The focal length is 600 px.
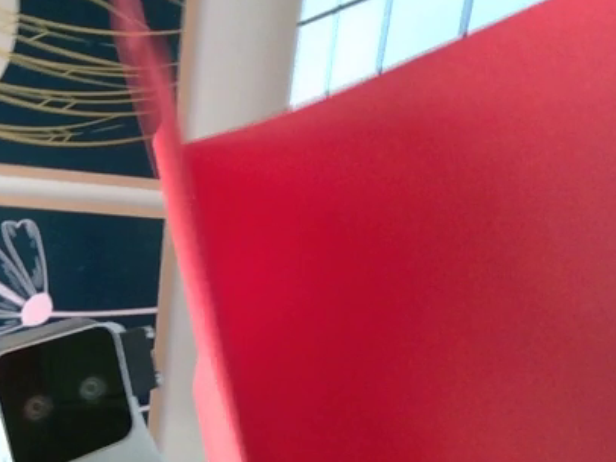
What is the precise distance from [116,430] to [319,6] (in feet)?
1.527

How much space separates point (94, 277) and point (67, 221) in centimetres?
6.9

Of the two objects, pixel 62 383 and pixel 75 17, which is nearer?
pixel 62 383

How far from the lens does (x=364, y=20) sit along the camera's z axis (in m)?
0.465

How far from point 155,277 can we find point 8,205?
173mm

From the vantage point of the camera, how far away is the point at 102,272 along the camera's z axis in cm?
65.1

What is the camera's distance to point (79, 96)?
614 millimetres

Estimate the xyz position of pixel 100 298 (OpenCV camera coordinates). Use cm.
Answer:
(-23.3, 7.6, 65.5)

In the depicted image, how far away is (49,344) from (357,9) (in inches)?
15.15

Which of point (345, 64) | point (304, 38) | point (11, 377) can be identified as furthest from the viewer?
point (304, 38)

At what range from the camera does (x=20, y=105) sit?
600mm

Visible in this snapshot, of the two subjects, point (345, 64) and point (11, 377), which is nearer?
point (11, 377)

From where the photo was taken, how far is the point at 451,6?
354 mm

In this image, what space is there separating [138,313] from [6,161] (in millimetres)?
215

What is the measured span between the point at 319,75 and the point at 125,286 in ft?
1.030

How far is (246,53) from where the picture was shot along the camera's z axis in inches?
25.46

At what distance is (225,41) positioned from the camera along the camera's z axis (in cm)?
64.1

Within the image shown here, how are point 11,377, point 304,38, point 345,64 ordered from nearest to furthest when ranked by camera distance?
point 11,377 → point 345,64 → point 304,38

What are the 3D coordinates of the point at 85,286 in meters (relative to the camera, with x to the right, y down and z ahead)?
(-0.248, 0.061, 0.648)

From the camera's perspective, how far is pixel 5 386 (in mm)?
169

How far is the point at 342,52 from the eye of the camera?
19.77 inches

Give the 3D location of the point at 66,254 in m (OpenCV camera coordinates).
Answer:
(-0.265, 0.025, 0.636)

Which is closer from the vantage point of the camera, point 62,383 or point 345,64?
point 62,383
